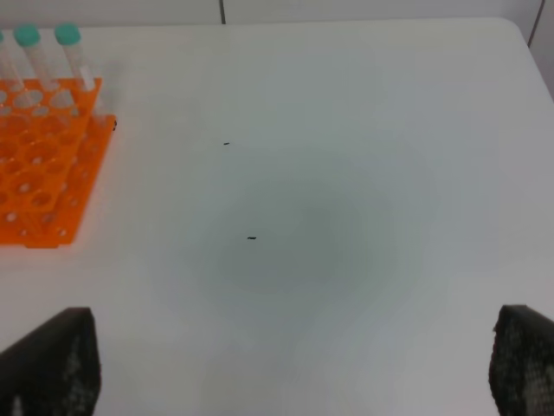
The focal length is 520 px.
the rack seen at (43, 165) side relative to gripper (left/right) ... left
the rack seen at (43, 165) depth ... 45 cm
